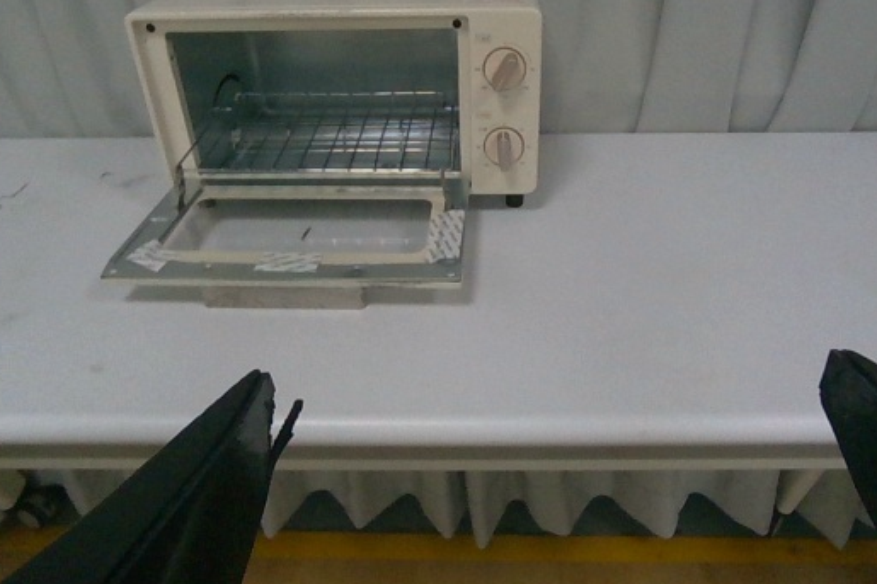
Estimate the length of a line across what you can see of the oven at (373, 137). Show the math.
Real span ≈ 34.4 cm
Edges: (157, 137), (537, 137)
Apparent span = 537 − 157 = 380 px
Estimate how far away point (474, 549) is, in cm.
108.9
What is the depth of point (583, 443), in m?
0.424
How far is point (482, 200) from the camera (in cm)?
71.2
